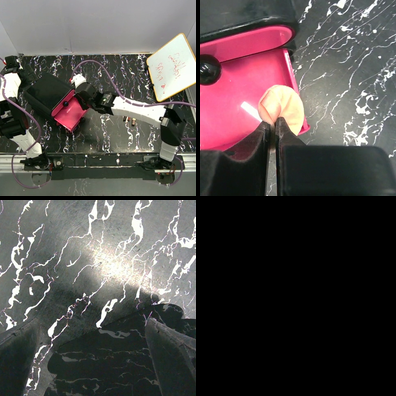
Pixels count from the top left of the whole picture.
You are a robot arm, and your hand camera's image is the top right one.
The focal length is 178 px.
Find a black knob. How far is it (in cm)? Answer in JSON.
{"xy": [205, 69], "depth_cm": 16.4}
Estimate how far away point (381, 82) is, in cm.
31.7
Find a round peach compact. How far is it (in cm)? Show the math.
Location: (284, 107)
Opposite edges: (261, 98), (304, 115)
Size in pixels = √((304 − 261)² + (115 − 98)²) = 46 px
Actual size ≈ 3.8 cm
Depth = focal length × actual size / size in pixels = 178 × 3.8 / 46 = 14.7 cm
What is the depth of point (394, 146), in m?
0.311
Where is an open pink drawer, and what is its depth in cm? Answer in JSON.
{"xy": [211, 118], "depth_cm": 25.6}
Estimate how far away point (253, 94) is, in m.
0.256
